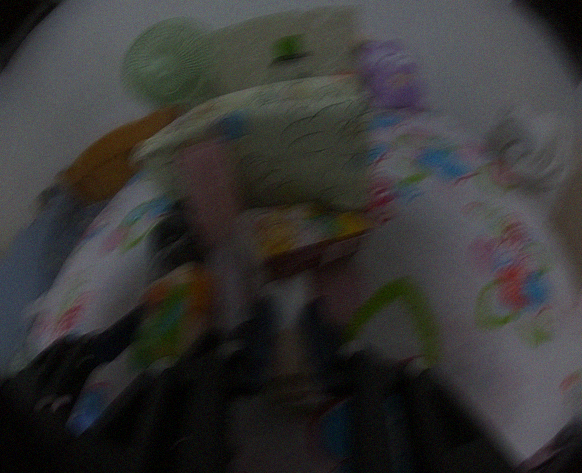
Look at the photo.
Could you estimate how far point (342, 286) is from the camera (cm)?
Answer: 14.5
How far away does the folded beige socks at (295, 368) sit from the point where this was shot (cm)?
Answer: 9.3
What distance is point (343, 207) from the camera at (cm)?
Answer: 17.7
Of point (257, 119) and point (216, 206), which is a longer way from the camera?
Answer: point (216, 206)
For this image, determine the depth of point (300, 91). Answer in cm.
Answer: 22.6
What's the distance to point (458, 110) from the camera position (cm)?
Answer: 43.6
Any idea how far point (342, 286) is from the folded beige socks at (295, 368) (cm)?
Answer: 6.8
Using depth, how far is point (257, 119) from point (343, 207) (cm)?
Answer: 9.6
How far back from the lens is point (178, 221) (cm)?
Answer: 16.7
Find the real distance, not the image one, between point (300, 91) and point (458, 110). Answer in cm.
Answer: 59.2
